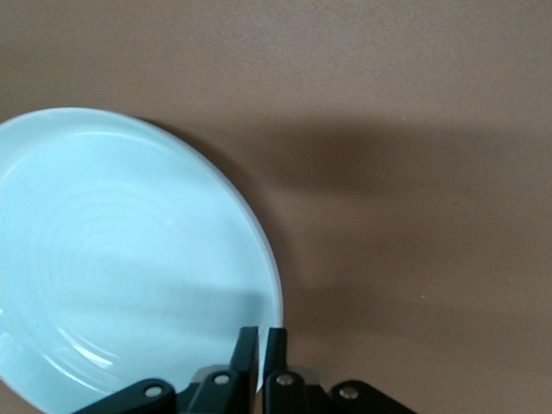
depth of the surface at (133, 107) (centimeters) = 18.7
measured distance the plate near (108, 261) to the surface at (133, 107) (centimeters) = 8.2
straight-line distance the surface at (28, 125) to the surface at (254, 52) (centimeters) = 11.2
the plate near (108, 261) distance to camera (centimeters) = 21.0
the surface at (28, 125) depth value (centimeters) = 18.6
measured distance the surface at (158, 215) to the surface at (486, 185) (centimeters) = 15.7
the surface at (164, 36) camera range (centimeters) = 17.6
